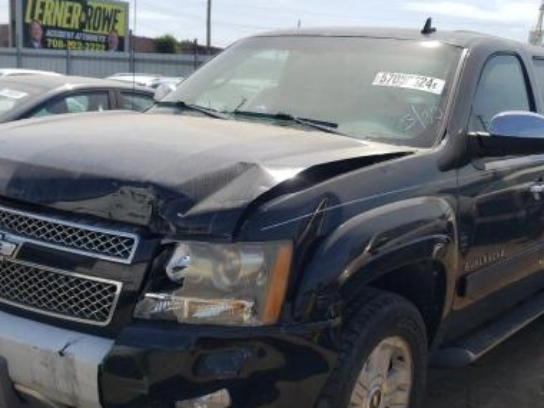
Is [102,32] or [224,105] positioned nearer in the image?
[224,105]

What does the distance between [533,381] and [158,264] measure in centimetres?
294

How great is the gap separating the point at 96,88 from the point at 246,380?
4.71 metres

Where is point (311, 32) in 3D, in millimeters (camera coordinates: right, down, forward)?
(212, -922, 4139)

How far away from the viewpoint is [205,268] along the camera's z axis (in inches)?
91.0

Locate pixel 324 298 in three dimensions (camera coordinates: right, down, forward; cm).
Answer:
(17, 30, 244)

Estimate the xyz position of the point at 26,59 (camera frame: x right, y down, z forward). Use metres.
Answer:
(-9.94, -5.84, 31.26)

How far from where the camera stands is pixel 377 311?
271 cm

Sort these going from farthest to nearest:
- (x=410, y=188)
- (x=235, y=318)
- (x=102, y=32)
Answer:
(x=102, y=32), (x=410, y=188), (x=235, y=318)

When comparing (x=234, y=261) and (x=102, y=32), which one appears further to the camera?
(x=102, y=32)

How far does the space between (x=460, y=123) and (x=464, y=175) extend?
24cm

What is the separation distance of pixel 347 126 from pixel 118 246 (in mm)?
1367

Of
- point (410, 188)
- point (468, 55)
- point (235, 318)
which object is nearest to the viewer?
point (235, 318)

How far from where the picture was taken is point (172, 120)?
11.1 ft

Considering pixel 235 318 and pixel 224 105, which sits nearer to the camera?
pixel 235 318

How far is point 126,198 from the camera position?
2.38 metres

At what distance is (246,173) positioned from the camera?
2493 millimetres

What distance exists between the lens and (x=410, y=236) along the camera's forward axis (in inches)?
112

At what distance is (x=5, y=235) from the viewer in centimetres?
258

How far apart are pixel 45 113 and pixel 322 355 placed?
4206mm

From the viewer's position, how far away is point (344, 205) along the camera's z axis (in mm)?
2600

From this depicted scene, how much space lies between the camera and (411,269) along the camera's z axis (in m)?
3.08

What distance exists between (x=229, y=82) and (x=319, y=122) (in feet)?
2.53
